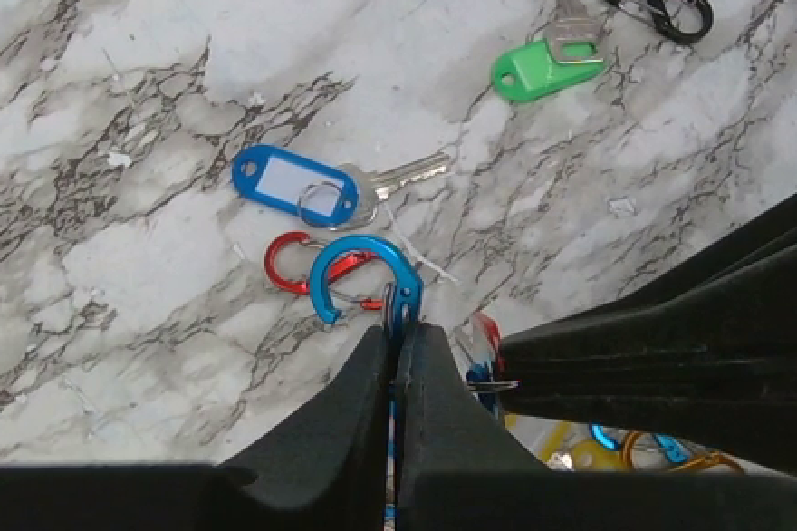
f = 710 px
From which side should air be blown at the green-tagged key at 524,73 to move it away from the photo's middle, right or left?
left

Which is safer from a crop that removes the bottom part of the photo, the blue metal carabiner clip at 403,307 or the green-tagged key at 524,73?
the green-tagged key

Is the claim 'the blue metal carabiner clip is nearer the camera than the green-tagged key at 524,73' true?
yes

If you removed whichever of the blue metal carabiner clip or the green-tagged key at 524,73 is further right in the image, which would remain?
the blue metal carabiner clip

If someone wrongly assumed the blue metal carabiner clip and the green-tagged key at 524,73 were equally far from the camera, would they overestimate or underestimate how big the green-tagged key at 524,73 is compared with the blue metal carabiner clip?
underestimate

